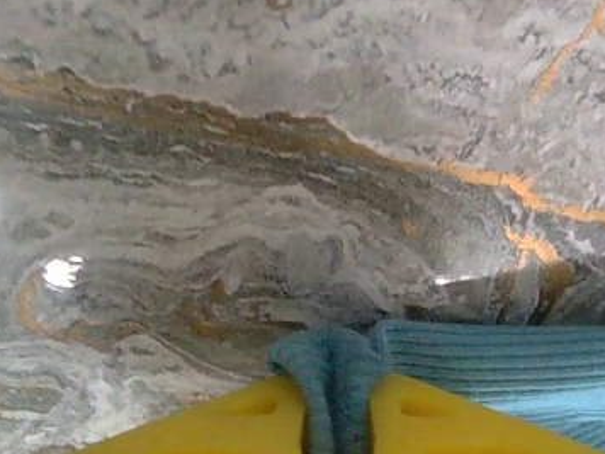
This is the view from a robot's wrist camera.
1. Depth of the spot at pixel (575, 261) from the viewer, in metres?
0.097 m
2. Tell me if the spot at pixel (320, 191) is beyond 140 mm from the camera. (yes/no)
no
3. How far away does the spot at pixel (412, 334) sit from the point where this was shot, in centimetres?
9.9 cm
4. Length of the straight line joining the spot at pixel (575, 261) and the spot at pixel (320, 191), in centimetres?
4.0 cm
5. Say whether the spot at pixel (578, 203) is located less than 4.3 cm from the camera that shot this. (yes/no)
no
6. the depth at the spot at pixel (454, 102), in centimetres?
8.3 cm
